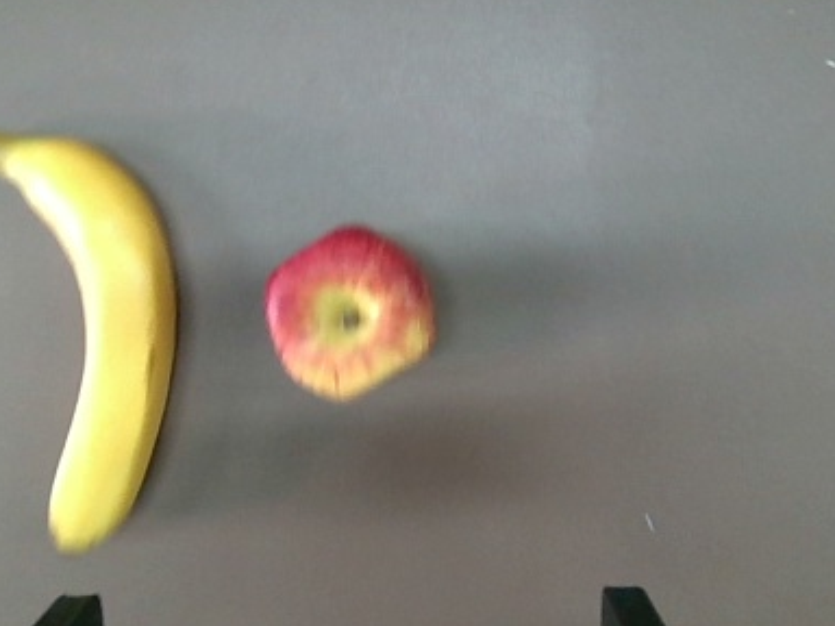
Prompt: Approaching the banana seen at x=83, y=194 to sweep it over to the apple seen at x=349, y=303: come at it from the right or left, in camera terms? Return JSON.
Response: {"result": "left"}

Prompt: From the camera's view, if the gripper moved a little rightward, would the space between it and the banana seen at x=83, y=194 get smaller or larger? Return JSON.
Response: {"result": "larger"}

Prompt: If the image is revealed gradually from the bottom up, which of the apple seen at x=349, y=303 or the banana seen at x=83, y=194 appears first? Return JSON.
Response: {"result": "the apple"}

